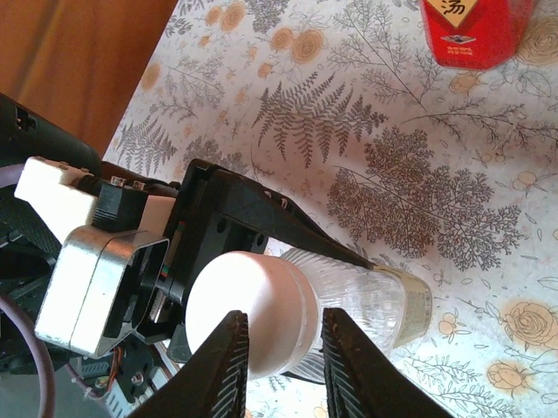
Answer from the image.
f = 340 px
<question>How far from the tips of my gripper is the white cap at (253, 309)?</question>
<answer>Measured from the fingertips, the white cap at (253, 309) is 1.1 cm away.</answer>
